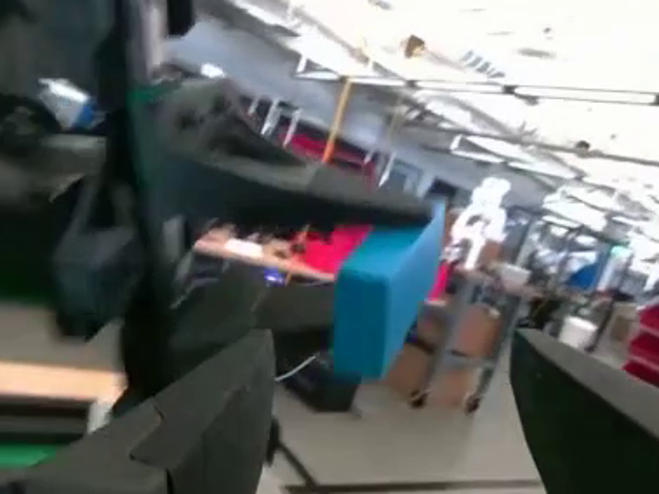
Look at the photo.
**How far is the surface at [259, 75] located from the surface at [331, 53]?**
Somewhere around 0.66 meters.

**How far off is the surface at [475, 225] from whoever took this picture?**
The depth is 3.36 meters.

**Measure the straight-line distance from the surface at [254, 352] to the surface at [475, 225].**
3.38 meters

**From the camera, how far is the surface at [482, 392]?**
Roughly 3.83 meters from the viewpoint.

**In three-dimensional space, how far apart are the surface at [388, 286] and the surface at [482, 392]?**
About 3.95 meters.

